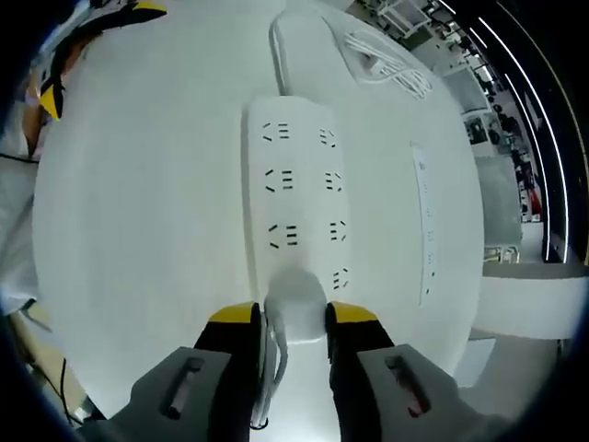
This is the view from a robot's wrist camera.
Next, the distance between the white desk at (138, 184) and the spot at (224, 149). -> 8.6 centimetres
Next, the distance between the flat white keyboard at (426, 221) and the spot at (224, 131). -> 32.9 centimetres
Next, the distance between the spot at (398, 336) and the white power strip at (299, 198). -> 28.4 centimetres
